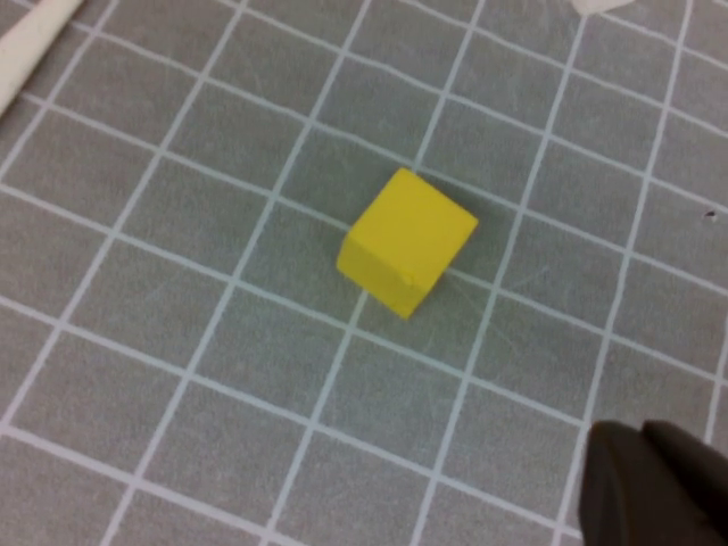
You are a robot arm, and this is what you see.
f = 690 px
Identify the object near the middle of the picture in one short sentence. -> It is a yellow cube.
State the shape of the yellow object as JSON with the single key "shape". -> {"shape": "cube"}
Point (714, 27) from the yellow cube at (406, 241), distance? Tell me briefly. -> approx 21.4 cm
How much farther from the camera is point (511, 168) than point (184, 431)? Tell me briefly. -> Approximately 5.4 cm.
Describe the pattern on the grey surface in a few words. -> A grid of pale lines.
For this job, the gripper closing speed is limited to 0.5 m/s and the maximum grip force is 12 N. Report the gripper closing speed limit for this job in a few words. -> 0.5 m/s
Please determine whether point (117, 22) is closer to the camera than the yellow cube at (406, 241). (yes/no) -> no
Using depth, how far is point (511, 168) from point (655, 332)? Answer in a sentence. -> That's roughly 8.8 cm.
